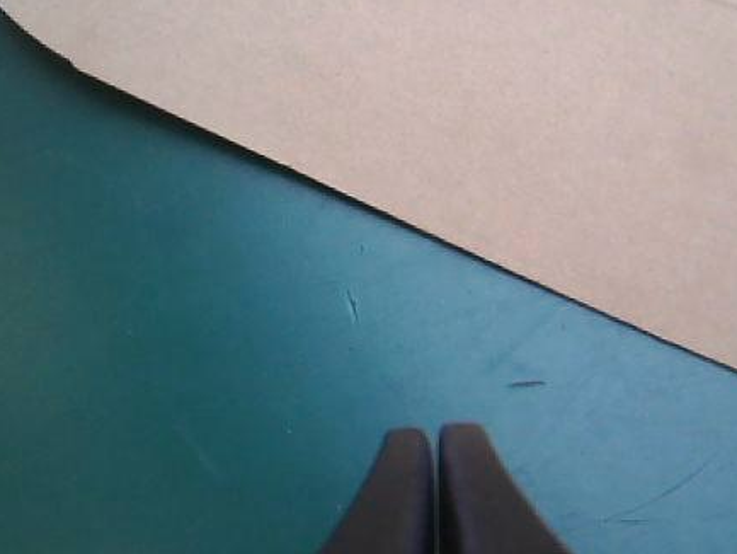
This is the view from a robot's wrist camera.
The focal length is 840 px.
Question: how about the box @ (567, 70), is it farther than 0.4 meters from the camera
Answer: no

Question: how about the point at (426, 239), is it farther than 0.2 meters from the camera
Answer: yes

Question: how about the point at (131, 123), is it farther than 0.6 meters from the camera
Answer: no

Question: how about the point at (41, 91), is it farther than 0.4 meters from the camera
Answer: no

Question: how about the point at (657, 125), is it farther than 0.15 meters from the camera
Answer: yes

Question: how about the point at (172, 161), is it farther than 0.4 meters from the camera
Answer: no

